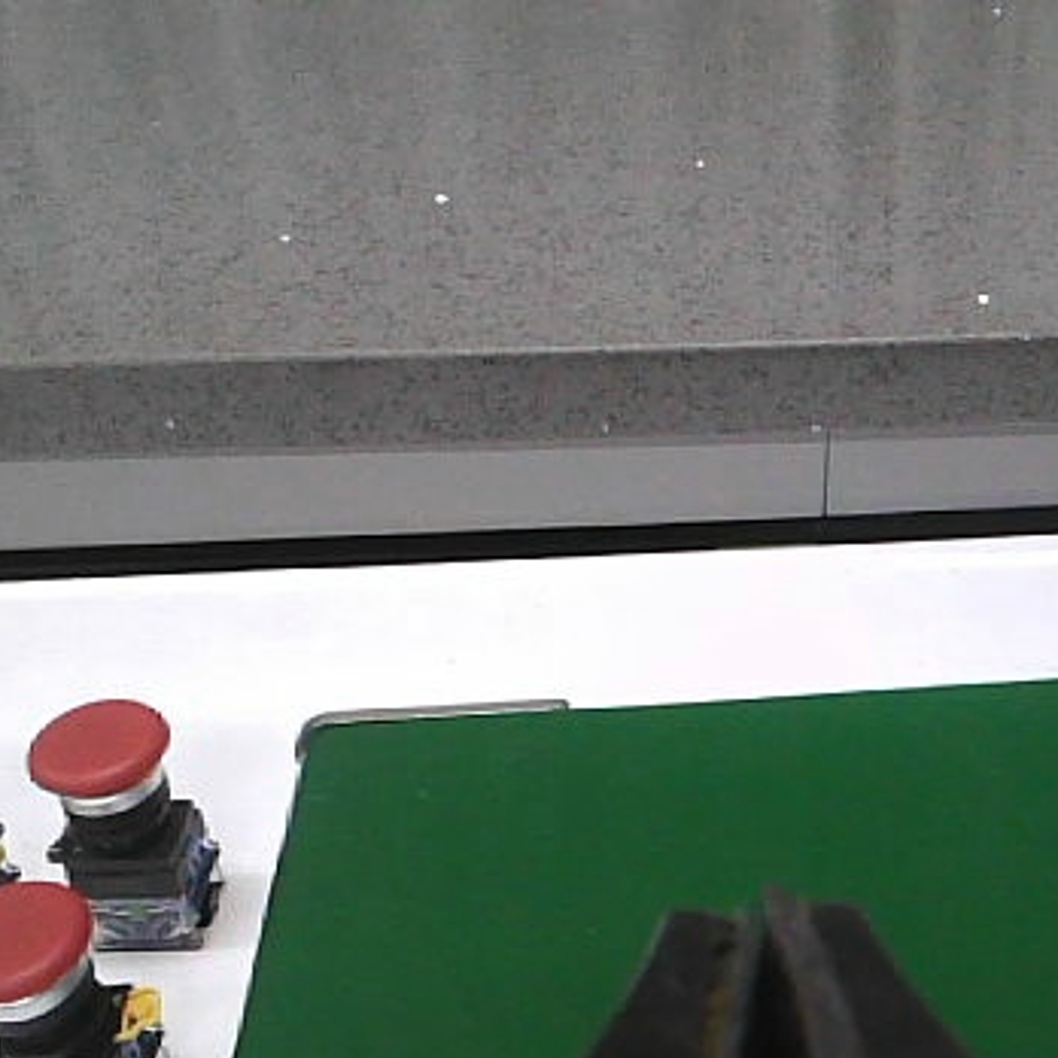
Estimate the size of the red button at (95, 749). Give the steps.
Real size ≈ 3.6 cm
Endpoints: (31, 749), (165, 749)
Size in the image = 165 − 31 = 134 px
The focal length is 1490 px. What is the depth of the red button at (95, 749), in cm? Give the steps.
Depth = focal length × real size / size in the image = 1490 × 3.6 / 134 = 40.0 cm
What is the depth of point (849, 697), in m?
0.448
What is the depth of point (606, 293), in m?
0.604
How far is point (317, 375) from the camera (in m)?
0.569
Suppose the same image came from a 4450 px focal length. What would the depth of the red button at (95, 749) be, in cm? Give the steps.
Depth = focal length × real size / size in the image = 4450 × 3.6 / 134 = 119.6 cm
